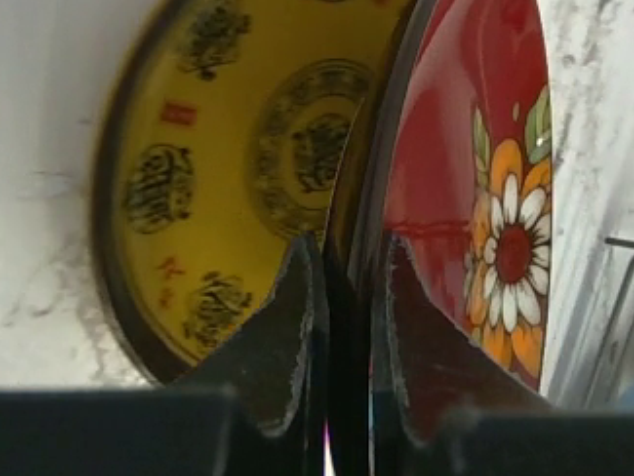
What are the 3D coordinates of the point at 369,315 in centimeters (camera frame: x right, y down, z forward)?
(0.7, 1.0, 10.5)

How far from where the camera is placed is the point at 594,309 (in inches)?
14.71

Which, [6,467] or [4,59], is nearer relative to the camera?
[6,467]

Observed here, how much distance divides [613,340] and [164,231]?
28.3 centimetres

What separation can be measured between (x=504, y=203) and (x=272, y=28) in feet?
0.279

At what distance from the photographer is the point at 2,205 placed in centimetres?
17.3

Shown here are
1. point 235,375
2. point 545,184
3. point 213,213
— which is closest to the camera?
point 235,375

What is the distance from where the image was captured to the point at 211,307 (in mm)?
213

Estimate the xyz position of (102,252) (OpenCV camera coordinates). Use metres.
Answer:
(-0.050, 0.003, 0.184)

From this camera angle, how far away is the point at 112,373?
0.681ft

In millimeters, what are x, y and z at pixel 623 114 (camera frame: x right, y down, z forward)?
(137, -55, 331)

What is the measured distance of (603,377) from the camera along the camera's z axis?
40.0cm

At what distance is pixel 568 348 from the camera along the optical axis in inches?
14.55

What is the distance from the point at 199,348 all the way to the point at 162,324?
0.049ft

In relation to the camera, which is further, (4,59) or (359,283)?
(4,59)

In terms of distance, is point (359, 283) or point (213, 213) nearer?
point (359, 283)

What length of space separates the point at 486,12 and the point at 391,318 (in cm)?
11.5

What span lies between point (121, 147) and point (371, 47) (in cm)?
7.8

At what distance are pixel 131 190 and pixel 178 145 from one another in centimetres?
1.6

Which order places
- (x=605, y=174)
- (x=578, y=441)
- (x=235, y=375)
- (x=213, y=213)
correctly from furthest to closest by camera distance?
1. (x=605, y=174)
2. (x=213, y=213)
3. (x=235, y=375)
4. (x=578, y=441)

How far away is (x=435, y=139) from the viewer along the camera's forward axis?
0.182 meters

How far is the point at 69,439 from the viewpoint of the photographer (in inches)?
1.38

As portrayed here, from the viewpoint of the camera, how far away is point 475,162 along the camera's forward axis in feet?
0.668
